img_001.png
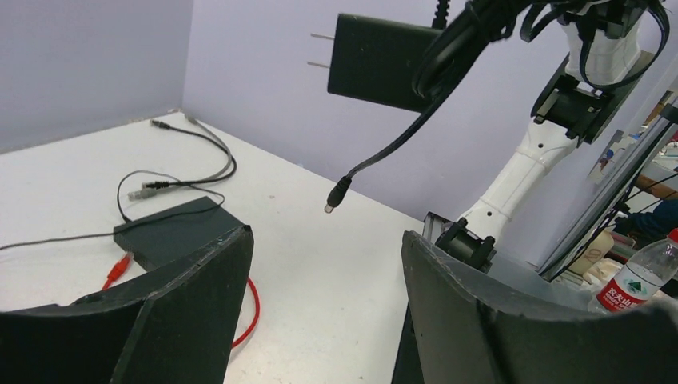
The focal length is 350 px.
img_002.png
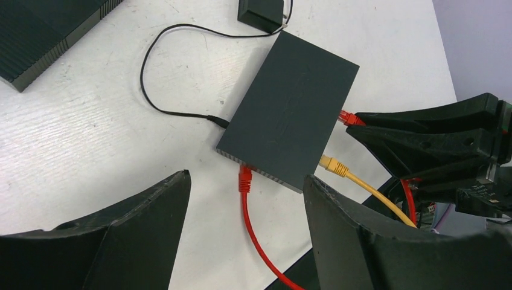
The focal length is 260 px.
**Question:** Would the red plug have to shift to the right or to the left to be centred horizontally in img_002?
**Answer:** left

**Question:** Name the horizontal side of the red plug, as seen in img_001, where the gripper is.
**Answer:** right

